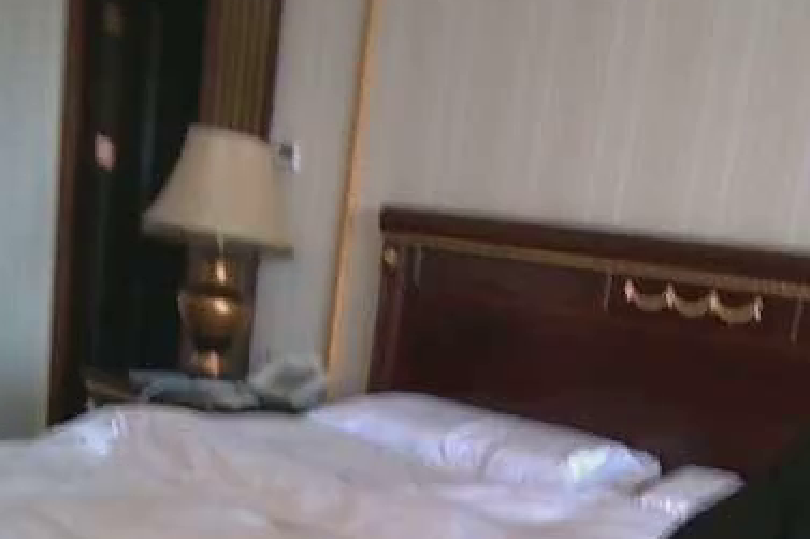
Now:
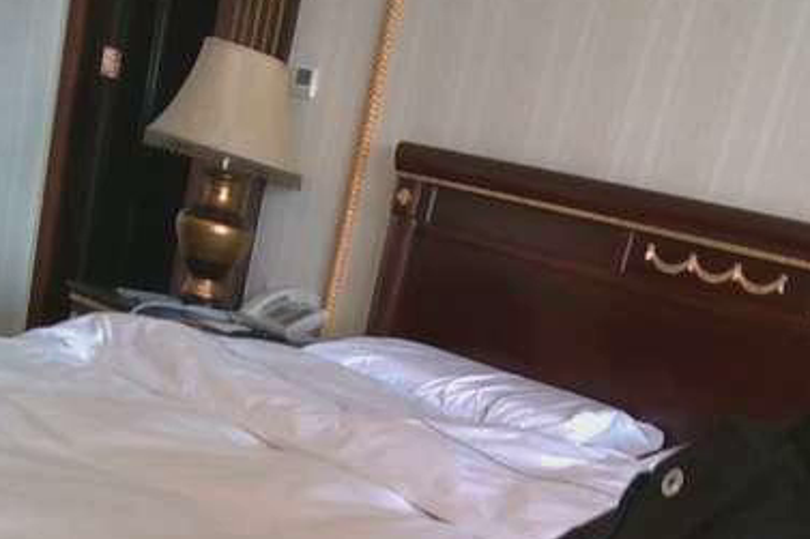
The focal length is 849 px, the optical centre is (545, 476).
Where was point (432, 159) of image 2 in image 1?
[415, 221]
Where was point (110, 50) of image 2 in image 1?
[103, 140]
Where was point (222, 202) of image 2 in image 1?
[220, 280]
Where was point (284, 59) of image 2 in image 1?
[266, 136]
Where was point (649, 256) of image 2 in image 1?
[629, 295]
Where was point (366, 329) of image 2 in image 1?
[367, 386]
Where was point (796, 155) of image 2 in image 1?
[759, 184]
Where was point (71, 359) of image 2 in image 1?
[90, 457]
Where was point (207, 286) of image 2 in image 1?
[213, 360]
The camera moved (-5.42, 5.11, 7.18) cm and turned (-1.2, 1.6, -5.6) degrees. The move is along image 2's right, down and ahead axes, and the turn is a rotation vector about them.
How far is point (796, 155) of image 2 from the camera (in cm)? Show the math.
In image 1: (759, 184)
Lens distortion: small
With the camera's turn undone = (759, 184) rotated by (1.2, -1.6, 5.6) degrees = (764, 187)
Shift in x = 764 - 796 = -32 px
Pixels from centre = 764 - 545 = 219 px
Depth = (focal length · move right - pixels from centre · move ahead) / shift = (849 · (-5.42) - 219 · 7.18) / (-32) = (-4601.58 - 1572.42) / (-32) = -6174 / (-32) = 192.9 cm
